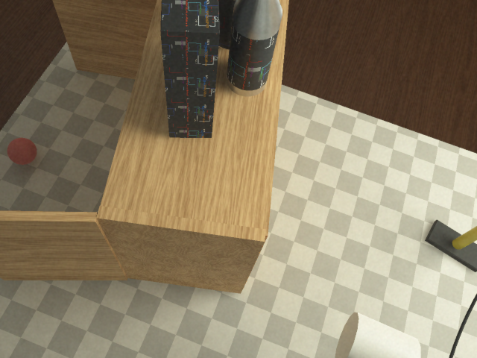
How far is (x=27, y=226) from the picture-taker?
59.1cm

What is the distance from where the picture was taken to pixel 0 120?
2044 mm

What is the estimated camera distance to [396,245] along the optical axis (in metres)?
0.96

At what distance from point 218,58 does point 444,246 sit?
0.62m

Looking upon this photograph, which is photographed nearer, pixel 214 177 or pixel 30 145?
pixel 214 177

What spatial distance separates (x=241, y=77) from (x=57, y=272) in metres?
0.48

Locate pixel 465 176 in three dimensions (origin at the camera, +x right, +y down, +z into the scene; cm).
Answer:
(53.4, -0.6, 105.0)

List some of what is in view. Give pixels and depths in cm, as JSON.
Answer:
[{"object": "box", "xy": [190, 65], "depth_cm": 50.8}]

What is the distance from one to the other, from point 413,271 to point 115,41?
2.632 feet

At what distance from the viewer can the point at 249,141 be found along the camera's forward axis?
65.6 cm

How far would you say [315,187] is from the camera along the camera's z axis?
1.00m

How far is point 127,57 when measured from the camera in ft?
3.33

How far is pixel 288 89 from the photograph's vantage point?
1115mm

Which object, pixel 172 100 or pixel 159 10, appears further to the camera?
pixel 159 10

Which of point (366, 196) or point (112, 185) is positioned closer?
point (112, 185)

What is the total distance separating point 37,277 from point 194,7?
60.5cm

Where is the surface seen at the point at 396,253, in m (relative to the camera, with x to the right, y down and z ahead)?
(0.337, 0.158, 0.949)

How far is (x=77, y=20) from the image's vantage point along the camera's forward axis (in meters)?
0.93
